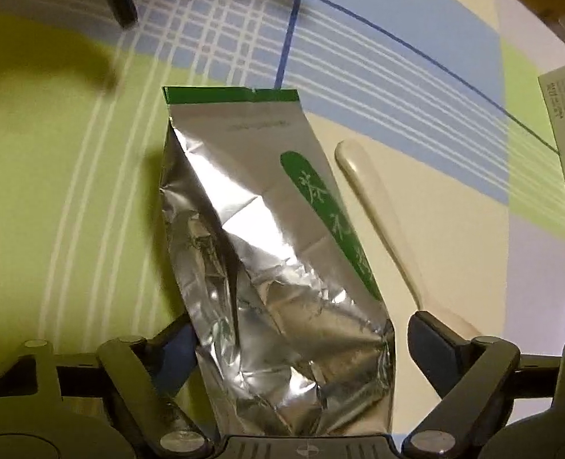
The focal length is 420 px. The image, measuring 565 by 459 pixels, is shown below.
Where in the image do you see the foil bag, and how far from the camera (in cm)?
(263, 244), 11.3 cm

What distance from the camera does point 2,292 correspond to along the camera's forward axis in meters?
0.110

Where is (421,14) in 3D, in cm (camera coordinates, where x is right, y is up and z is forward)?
(8.0, 12.6, 21.9)

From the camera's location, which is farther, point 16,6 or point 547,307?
point 547,307

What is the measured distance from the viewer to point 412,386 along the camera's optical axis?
0.577 feet

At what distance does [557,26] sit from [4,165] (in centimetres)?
134.7

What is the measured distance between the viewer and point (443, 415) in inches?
2.49

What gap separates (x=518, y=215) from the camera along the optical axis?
9.18 inches

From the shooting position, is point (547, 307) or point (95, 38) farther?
point (547, 307)

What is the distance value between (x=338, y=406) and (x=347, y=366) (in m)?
0.012

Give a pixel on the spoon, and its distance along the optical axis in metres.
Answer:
(382,221), 0.180 metres

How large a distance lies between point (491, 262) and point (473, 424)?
0.576 feet

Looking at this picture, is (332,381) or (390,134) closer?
(332,381)

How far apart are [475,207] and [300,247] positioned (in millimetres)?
138

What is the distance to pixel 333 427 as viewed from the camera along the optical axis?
0.110m

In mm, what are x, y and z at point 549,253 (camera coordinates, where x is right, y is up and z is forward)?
(179, -17, 247)

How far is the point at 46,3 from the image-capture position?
0.409 ft

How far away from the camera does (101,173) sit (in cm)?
13.0

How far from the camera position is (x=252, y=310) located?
0.112 metres
